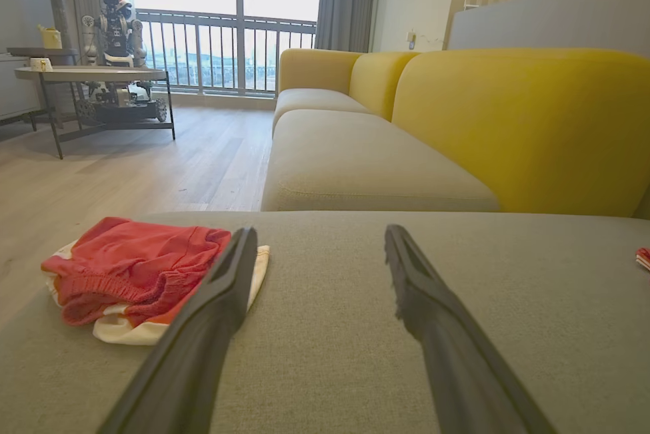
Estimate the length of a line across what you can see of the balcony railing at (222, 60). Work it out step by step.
Physical span ≈ 85.3 cm
Opposite edges: (220, 92), (226, 14)
Span in pixels = √((226 - 220)² + (92 - 14)²) = 78 px
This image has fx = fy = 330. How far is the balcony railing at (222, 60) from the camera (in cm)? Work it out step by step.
Depth = focal length · physical span / span in pixels = 330 · 85.3 / 78 = 360.9 cm
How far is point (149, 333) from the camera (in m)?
0.260
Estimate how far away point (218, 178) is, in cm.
170.1
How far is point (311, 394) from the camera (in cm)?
24.1
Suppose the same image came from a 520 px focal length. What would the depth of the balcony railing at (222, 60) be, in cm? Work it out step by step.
Depth = focal length · physical span / span in pixels = 520 · 85.3 / 78 = 568.7 cm
